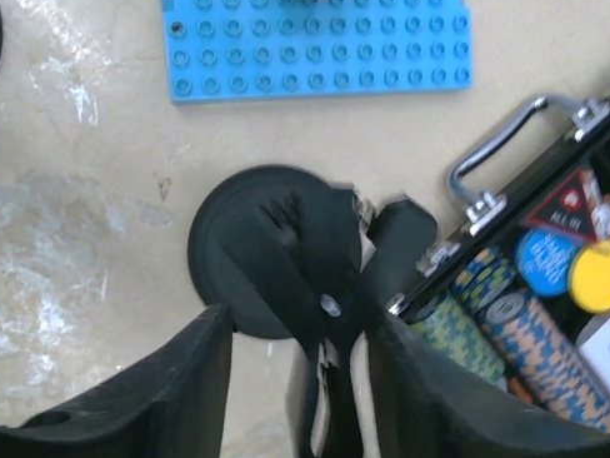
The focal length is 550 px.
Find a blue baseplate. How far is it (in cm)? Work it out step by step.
Location: (371, 39)
Endpoints: (164, 22), (466, 11)
Apparent span = √((466 − 164)² + (22 − 11)²) = 302 px
True span ≈ 18.8 cm
Depth = focal length × true span ÷ apparent span = 550 × 18.8 ÷ 302 = 34.2 cm
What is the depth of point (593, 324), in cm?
38.8
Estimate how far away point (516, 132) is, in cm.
38.0
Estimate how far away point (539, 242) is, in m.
0.377
